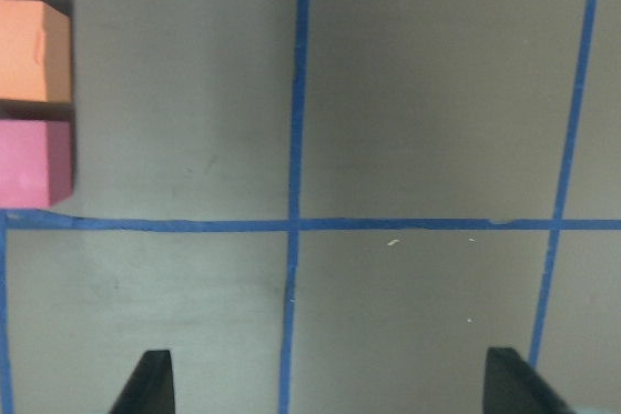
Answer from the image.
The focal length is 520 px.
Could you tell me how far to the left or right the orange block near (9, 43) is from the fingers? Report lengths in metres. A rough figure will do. 0.20 m to the left.
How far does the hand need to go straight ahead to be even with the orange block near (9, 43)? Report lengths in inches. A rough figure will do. 8 in.
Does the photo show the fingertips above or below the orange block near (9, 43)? Below.
